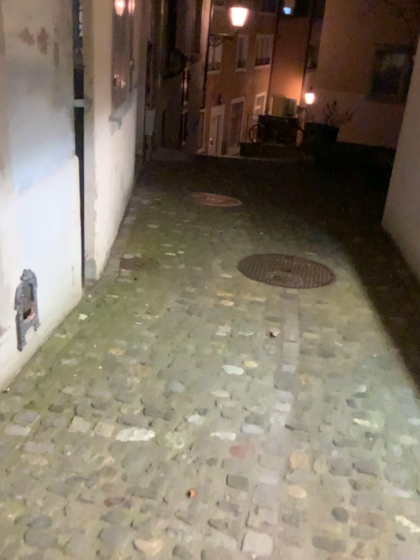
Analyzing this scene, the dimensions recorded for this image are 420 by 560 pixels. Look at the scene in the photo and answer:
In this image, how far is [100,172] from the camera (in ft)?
11.5

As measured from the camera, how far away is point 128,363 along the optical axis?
8.76 ft

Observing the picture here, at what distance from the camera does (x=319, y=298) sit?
12.2ft

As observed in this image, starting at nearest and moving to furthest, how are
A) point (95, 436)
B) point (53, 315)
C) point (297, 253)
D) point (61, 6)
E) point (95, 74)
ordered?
point (95, 436) < point (61, 6) < point (53, 315) < point (95, 74) < point (297, 253)

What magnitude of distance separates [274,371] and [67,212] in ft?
4.18

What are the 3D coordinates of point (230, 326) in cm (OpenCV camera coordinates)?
(11, 25, 319)

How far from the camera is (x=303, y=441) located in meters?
2.22

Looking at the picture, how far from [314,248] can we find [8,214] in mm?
2986

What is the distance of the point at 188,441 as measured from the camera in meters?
2.16

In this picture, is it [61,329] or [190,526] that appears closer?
[190,526]

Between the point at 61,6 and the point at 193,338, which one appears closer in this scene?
the point at 61,6

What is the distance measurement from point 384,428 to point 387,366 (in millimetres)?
608

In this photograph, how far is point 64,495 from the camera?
5.97ft

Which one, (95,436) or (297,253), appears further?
(297,253)

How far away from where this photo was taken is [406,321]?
3.48 metres

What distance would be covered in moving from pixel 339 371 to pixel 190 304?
39.5 inches

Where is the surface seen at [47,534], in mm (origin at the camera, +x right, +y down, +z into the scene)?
(-458, 719, 1662)

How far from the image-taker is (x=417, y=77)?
4.38 meters

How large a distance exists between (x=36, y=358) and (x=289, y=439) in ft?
3.82

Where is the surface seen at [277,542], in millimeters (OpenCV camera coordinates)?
(198, 770, 1713)

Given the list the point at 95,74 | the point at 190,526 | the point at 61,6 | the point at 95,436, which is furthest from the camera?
the point at 95,74

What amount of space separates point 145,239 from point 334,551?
3136 mm

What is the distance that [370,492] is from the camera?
6.41 feet
